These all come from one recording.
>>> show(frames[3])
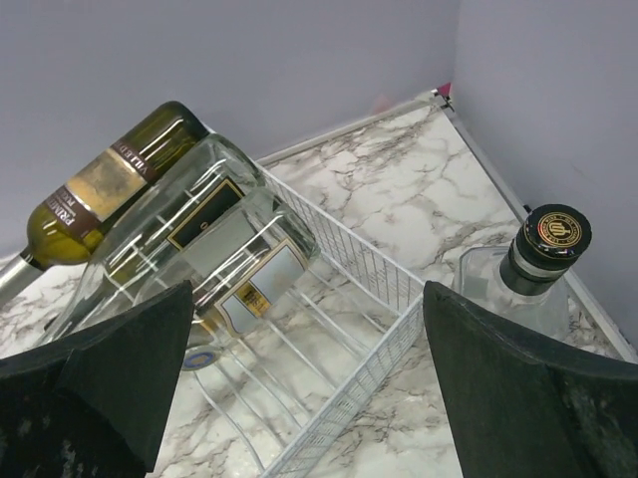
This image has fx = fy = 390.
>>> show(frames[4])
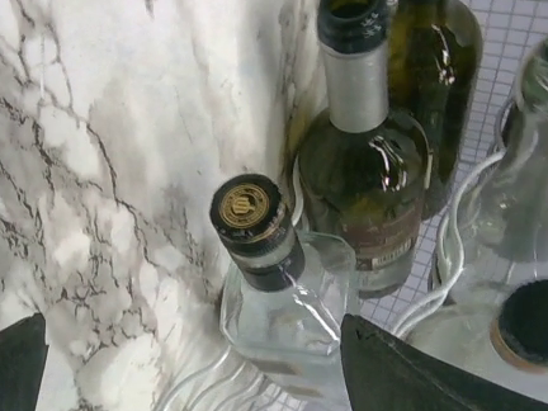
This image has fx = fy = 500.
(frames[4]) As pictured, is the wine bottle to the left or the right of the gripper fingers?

right

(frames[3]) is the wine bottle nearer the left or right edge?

left

